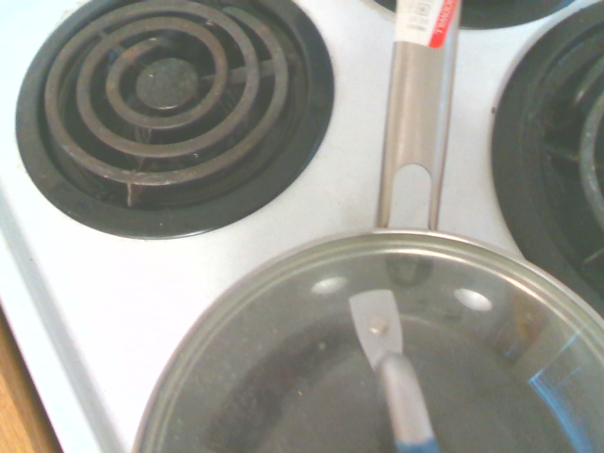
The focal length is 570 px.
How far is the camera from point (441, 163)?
1.032 feet

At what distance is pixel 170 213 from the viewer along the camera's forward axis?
0.308 meters

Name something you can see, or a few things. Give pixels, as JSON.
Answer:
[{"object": "handle", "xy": [415, 124]}, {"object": "lid", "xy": [284, 369]}]

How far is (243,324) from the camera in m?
0.247

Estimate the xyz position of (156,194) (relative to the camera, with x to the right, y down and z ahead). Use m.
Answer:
(-0.079, -0.014, 0.309)

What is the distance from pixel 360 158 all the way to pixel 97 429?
19.1 cm

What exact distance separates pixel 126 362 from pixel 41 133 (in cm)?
14.1

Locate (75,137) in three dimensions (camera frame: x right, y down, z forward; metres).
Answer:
(-0.127, -0.047, 0.323)

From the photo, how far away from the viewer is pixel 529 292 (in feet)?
0.806

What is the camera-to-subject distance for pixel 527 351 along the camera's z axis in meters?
0.254

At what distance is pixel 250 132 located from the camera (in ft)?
1.057

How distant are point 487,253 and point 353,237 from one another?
5.8 cm

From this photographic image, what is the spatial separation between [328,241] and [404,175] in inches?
3.32

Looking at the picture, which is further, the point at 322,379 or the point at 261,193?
the point at 261,193

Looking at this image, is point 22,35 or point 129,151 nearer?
point 129,151

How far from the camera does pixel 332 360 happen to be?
0.262 m

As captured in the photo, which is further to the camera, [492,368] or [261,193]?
[261,193]

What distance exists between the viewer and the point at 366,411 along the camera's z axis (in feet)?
0.837
